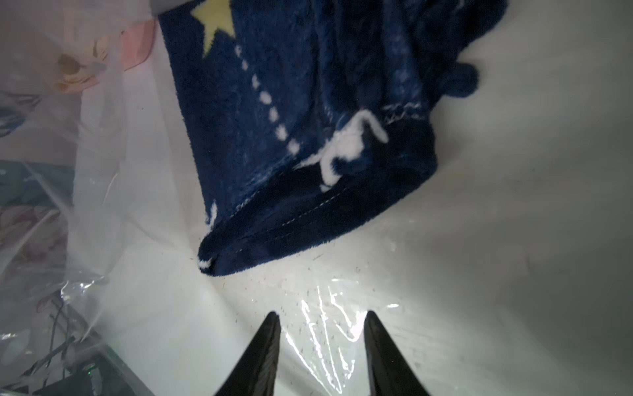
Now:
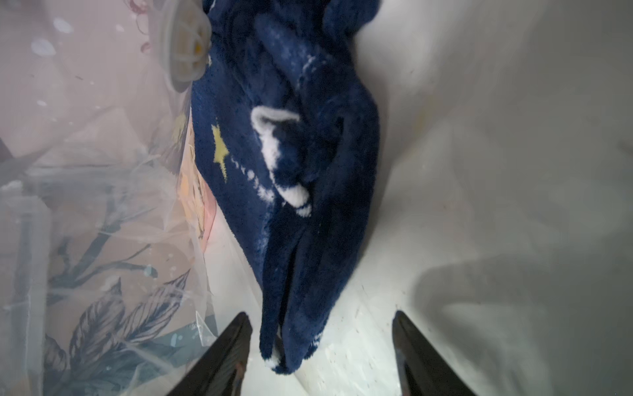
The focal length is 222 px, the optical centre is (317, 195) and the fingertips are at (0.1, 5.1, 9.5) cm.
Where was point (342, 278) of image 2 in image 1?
[317, 243]
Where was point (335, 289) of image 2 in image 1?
[307, 246]
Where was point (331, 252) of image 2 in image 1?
[323, 224]
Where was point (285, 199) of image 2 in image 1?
[324, 176]
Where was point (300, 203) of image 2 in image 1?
[331, 184]
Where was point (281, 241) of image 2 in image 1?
[288, 193]
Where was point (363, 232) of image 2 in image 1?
[355, 227]
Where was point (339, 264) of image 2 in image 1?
[323, 235]
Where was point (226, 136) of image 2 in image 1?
[243, 18]
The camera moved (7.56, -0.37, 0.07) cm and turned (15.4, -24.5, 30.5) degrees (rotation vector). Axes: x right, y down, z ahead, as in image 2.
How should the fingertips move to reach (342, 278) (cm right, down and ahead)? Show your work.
In image 1: (317, 243)
Lens distortion: small
With the camera's turn undone = (317, 243) rotated by (-15.4, 24.5, -30.5) degrees = (470, 283)
Disparity in x = 470 - 342 = 128 px
Pixels from centre = 470 - 317 = 153 px
Depth = (focal length · move right - pixels from centre · move ahead) / disparity = (222 · 7.56 - 153 · 0.07) / 128 = (1678.32 - 10.71) / 128 = 1667.61 / 128 = 13.0 cm
Right of the camera ≈ 1.4 cm
Down from the camera ≈ 4.5 cm
Offset = (right, down, depth) - fingertips = (1.4, 4.5, 13.0) - (0.1, 5.1, 9.5) = (1.3, -0.6, 3.5) cm
Between the fingers? no
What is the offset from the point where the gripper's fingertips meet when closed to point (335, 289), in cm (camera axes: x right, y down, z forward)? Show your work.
In image 1: (307, 246)
Lens distortion: small
With the camera's turn undone = (307, 246) rotated by (-15.4, 24.5, -30.5) degrees = (460, 291)
Disparity in x = 460 - 335 = 125 px
Pixels from centre = 460 - 317 = 143 px
Depth = (focal length · move right - pixels from centre · move ahead) / disparity = (222 · 7.56 - 143 · 0.07) / 125 = (1678.32 - 10.01) / 125 = 1668.31 / 125 = 13.3 cm
Right of the camera ≈ 1.1 cm
Down from the camera ≈ 5.3 cm
Offset = (right, down, depth) - fingertips = (1.1, 5.3, 13.3) - (0.1, 5.1, 9.5) = (1.0, 0.2, 3.8) cm
Between the fingers? no
